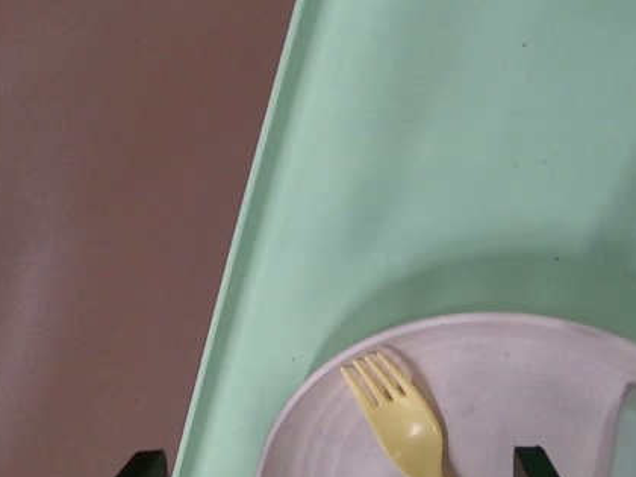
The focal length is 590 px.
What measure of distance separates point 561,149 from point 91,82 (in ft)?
0.621

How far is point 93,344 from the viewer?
0.941 ft

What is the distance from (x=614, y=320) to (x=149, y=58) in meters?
0.204

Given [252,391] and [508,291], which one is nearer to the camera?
[508,291]

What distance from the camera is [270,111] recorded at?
0.217 meters

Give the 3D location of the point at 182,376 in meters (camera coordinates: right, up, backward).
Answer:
(-0.061, -0.063, -0.273)

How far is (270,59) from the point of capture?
224 mm

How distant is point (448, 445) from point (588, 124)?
0.435ft

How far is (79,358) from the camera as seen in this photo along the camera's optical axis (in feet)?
0.957

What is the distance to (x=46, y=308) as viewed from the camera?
291 mm

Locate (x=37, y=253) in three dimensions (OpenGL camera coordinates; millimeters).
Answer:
(-129, -7, -285)

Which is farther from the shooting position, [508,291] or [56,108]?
[56,108]

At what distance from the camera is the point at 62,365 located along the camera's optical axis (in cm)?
29.7

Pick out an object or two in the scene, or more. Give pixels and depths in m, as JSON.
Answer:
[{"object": "tray", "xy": [544, 105], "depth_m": 0.191}, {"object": "plate", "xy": [529, 379], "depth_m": 0.210}, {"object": "fork", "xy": [415, 445], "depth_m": 0.224}]

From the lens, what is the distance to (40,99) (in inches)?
10.42

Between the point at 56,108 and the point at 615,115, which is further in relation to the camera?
the point at 56,108

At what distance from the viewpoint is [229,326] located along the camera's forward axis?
0.251 m

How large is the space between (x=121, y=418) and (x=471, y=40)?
23.4 cm
